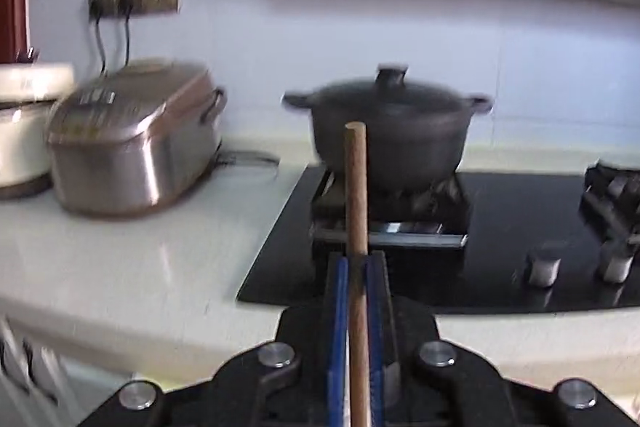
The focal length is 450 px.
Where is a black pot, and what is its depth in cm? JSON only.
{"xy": [417, 126], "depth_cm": 54.4}
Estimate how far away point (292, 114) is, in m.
0.95
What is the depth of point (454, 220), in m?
0.59
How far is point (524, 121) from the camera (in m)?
0.92
